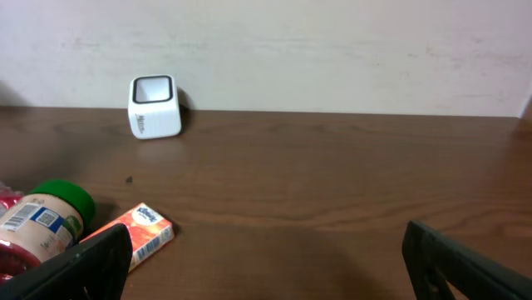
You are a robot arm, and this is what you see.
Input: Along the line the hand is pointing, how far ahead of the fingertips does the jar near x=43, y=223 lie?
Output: 11.7 cm
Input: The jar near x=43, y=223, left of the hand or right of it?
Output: left
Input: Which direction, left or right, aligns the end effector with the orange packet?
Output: left
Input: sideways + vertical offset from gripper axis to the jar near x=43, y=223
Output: left 19.9 cm, down 9.0 cm
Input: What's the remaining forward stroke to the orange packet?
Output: 14.9 cm
